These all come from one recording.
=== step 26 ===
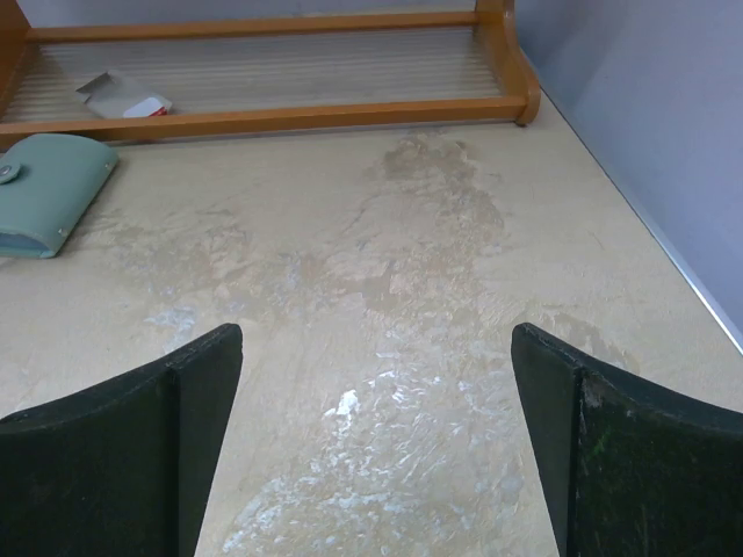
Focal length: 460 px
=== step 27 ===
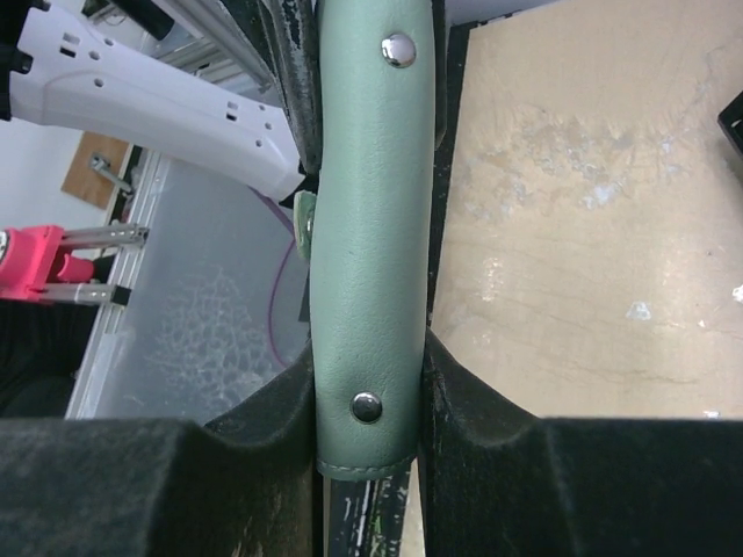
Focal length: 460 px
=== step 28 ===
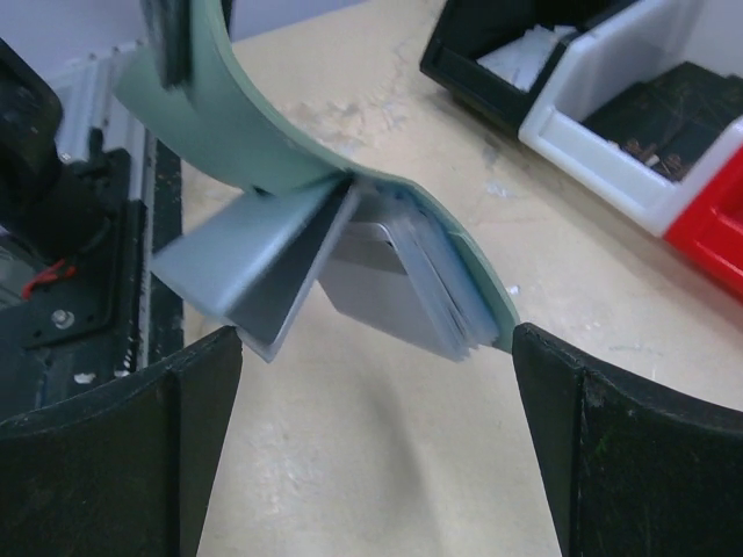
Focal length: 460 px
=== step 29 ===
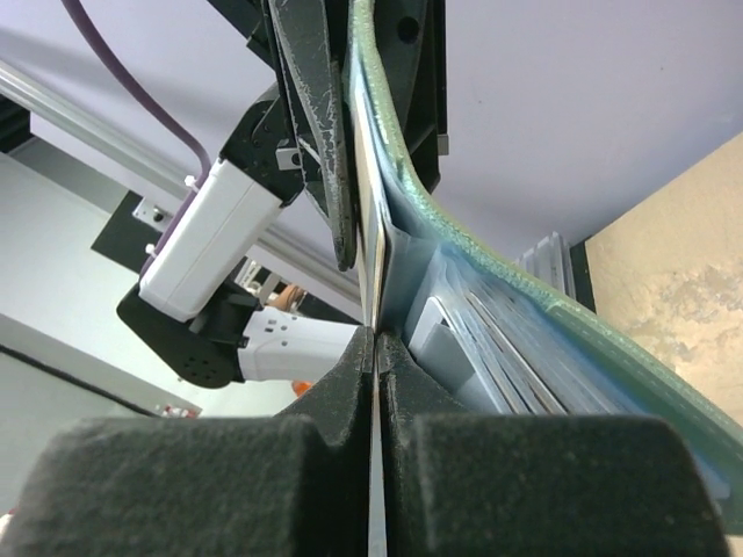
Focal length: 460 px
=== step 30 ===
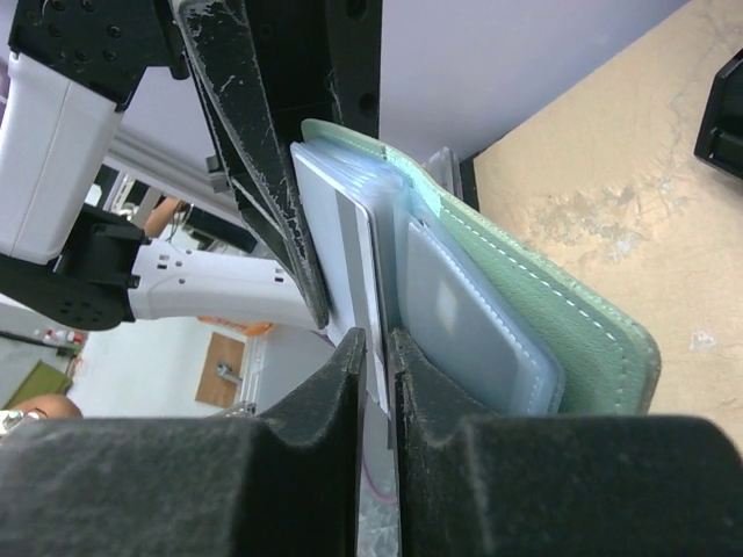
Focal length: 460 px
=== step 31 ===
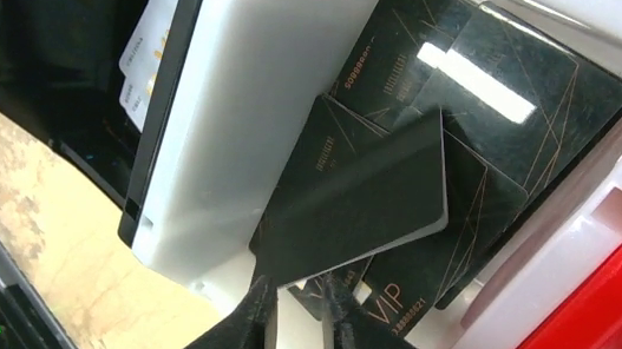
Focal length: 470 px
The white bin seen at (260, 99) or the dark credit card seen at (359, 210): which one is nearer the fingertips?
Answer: the dark credit card
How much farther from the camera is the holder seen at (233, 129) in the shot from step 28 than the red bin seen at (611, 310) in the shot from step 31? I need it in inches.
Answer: 1.0 inches
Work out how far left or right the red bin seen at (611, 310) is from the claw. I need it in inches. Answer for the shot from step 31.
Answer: right 2.5 inches
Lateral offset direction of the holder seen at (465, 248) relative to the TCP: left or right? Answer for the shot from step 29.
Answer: right
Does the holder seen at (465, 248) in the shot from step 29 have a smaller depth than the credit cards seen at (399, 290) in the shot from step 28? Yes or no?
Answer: yes
